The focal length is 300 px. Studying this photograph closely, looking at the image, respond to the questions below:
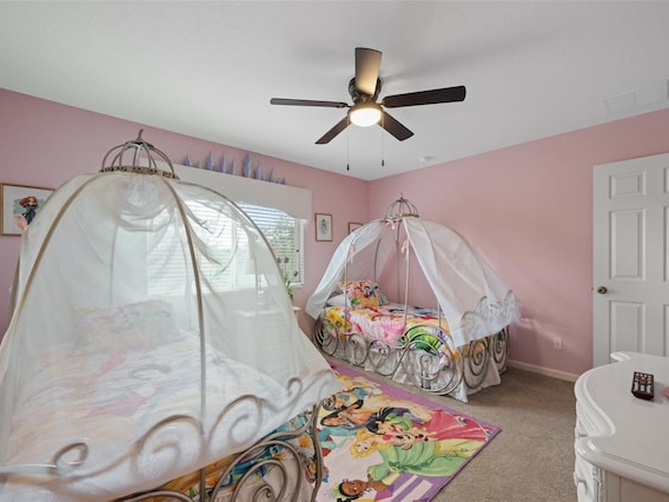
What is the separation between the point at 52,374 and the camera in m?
0.95

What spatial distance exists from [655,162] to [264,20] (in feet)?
10.9

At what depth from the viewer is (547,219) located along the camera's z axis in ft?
10.6

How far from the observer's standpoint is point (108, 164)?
275 centimetres

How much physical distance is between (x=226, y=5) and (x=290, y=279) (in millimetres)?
2903

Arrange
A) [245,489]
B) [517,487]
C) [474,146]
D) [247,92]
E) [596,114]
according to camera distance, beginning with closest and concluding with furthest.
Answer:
[245,489] < [517,487] < [247,92] < [596,114] < [474,146]

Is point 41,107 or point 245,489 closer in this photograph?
point 245,489

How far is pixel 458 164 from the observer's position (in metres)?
3.89

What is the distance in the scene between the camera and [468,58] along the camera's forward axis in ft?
6.27

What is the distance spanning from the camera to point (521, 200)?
11.1 ft

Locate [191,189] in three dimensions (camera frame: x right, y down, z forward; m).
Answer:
(-0.65, -0.28, 1.35)

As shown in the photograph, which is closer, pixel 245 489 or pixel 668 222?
pixel 245 489

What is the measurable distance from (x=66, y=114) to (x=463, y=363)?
155 inches

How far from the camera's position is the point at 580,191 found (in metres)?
3.01

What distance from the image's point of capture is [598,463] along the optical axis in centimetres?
80

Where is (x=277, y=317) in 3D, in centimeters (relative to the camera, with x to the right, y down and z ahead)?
(-25, 30, 132)

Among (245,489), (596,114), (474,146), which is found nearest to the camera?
(245,489)

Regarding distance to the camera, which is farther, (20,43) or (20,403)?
(20,43)

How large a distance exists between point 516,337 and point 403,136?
2.71 meters

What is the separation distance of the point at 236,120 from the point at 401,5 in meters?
1.76

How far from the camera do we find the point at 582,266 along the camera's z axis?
301 cm

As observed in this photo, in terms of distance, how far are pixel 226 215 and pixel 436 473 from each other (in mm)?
1938

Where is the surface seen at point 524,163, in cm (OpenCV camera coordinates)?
(212, -98, 335)
